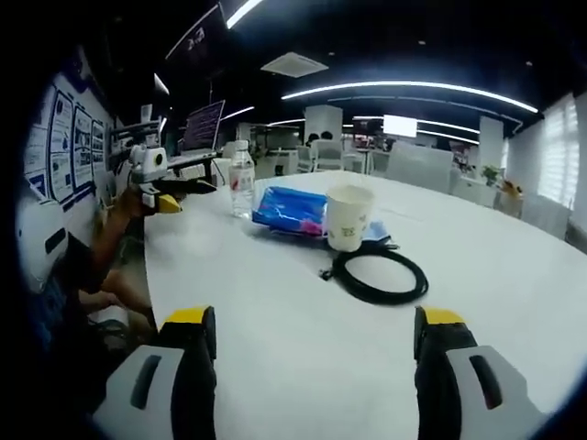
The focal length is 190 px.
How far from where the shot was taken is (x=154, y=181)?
29.8cm

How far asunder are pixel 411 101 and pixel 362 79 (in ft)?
5.002

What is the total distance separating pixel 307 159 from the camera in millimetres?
3198

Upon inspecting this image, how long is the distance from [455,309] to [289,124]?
5.737 m

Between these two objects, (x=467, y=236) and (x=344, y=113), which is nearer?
(x=467, y=236)

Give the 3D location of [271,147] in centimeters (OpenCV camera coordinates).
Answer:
(-106.6, -218.9, 515.7)

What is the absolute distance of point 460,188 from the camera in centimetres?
192.3

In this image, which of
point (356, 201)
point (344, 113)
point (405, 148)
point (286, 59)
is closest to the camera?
point (356, 201)

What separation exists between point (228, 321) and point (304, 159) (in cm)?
330.3

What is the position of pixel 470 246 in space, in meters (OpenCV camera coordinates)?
(0.390, 0.053, 0.352)

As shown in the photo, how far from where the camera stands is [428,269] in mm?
278

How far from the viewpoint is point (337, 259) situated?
27.6cm

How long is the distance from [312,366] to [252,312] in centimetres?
9.0

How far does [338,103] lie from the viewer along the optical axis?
4361mm

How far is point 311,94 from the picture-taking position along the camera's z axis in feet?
13.278

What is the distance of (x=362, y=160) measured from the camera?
10.214 feet

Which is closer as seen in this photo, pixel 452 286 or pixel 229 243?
pixel 452 286
